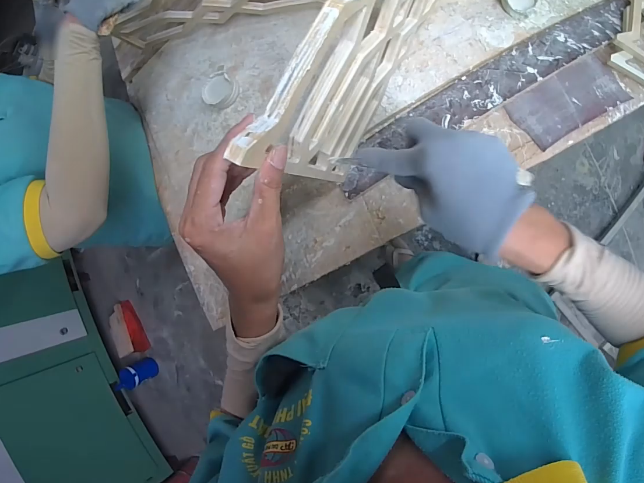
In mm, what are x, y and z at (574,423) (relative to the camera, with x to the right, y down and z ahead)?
(142, 107, 147)

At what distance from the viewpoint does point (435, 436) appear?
16.4 centimetres

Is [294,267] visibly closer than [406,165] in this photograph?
No

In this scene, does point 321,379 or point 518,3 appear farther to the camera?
point 518,3

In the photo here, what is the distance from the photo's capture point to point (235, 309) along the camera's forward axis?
29.3 centimetres

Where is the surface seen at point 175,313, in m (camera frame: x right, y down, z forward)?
(-0.781, 0.376, 1.761)

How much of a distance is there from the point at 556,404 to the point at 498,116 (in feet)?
1.409

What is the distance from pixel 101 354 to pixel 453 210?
203.9 centimetres

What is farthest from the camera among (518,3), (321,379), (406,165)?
(518,3)

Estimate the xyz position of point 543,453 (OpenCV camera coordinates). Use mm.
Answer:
(115, 116, 139)

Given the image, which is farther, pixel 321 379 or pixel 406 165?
pixel 406 165

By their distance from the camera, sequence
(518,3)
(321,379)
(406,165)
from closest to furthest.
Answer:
(321,379) < (406,165) < (518,3)

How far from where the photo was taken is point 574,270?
0.704ft

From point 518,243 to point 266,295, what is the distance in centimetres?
18.9

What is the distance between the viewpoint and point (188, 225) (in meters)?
0.234

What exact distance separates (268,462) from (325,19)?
31.3 centimetres

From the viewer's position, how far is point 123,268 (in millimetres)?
1827

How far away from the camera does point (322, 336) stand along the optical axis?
0.277 meters

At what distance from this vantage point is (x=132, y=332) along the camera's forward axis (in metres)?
1.727

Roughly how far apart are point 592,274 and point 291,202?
462 millimetres

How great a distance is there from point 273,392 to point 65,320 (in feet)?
6.128

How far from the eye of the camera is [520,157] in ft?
1.440

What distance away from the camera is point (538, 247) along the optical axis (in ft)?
0.726
